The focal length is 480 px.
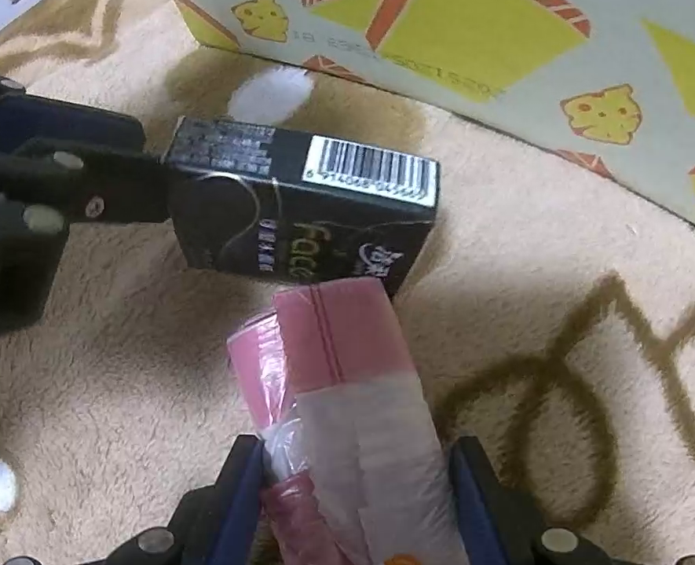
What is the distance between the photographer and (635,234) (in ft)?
0.459

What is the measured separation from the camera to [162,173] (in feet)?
0.349

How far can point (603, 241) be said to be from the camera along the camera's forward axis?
141mm

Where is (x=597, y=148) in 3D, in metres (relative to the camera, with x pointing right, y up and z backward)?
(0.081, 0.045, -0.139)

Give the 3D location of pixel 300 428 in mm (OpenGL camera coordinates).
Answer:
(-11, -33, -107)

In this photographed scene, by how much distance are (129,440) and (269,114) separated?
12.8 centimetres

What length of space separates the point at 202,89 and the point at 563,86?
0.142m

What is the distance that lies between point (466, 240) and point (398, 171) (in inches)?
1.80

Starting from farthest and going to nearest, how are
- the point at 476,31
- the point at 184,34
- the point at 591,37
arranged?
the point at 184,34 > the point at 476,31 > the point at 591,37

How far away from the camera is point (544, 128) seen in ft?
0.478

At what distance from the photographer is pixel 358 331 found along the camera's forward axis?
0.116 metres

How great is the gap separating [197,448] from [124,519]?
36 mm

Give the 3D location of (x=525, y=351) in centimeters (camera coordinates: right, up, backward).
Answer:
(5.1, -1.9, -13.2)

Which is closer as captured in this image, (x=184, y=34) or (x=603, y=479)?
(x=603, y=479)

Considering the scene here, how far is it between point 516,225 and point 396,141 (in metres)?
0.051

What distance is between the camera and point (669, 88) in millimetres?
101

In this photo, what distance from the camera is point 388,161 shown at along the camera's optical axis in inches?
4.39

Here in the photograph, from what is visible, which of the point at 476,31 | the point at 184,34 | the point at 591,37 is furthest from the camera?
the point at 184,34

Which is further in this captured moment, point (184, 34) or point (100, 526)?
point (184, 34)

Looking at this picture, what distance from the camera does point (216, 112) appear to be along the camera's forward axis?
182mm

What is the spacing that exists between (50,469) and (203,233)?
0.336ft

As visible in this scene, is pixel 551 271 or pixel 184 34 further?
pixel 184 34

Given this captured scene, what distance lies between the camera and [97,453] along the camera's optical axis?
13.8cm
